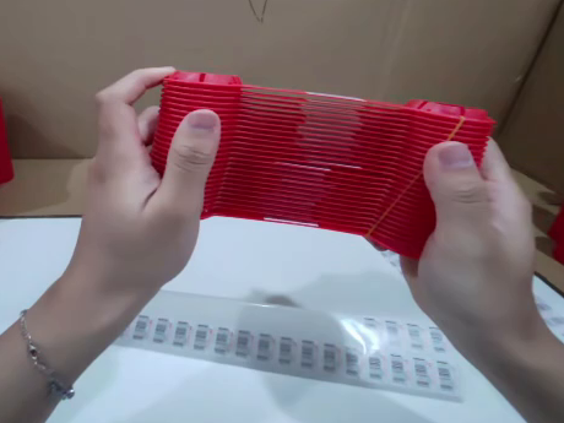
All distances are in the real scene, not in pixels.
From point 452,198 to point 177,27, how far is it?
1.422 feet

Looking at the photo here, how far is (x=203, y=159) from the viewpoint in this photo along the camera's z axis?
155 millimetres

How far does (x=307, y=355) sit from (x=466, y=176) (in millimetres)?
248

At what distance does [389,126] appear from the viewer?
6.97 inches

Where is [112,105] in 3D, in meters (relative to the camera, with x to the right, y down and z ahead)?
(-0.070, -0.056, 0.150)

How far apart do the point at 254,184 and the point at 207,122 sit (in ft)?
0.162

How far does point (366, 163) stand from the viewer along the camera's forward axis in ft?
0.616

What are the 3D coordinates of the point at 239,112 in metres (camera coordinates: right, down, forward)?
(-0.018, -0.056, 0.168)

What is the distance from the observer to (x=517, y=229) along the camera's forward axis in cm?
19.2

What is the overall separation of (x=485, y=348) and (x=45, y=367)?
0.174 meters

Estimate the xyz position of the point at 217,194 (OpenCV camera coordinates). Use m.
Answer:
(-0.031, -0.010, 0.190)

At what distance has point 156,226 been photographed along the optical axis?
0.158m

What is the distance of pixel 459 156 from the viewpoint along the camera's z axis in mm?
170

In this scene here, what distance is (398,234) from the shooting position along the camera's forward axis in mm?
207

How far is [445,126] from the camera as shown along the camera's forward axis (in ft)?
0.583

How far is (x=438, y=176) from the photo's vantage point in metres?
0.171
